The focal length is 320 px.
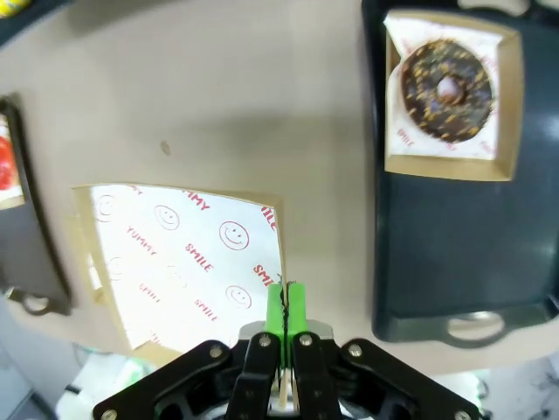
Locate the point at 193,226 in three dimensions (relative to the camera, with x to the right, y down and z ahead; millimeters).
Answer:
(-44, 4, 152)

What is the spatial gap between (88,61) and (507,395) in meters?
2.522

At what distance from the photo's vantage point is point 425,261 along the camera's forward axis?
32.7 centimetres

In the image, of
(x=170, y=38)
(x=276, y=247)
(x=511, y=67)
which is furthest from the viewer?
(x=170, y=38)

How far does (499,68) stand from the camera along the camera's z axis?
231 mm

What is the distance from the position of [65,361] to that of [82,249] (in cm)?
243.6

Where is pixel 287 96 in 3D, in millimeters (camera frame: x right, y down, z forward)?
(4, -116, 291)

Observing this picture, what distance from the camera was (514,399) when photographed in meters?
1.506

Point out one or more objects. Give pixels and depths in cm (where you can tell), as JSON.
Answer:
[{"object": "chocolate donut", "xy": [447, 90], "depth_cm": 23.3}, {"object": "paper-lined box", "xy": [175, 254]}]

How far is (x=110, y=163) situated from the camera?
0.348m

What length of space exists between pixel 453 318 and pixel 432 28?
1.079 feet

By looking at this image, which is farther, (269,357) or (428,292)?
(428,292)

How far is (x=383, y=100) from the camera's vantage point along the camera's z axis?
257mm

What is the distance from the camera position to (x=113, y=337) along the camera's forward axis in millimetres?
477

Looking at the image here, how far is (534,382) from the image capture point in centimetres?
142.9

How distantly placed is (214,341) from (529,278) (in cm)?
40.1

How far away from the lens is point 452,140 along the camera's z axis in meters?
0.246
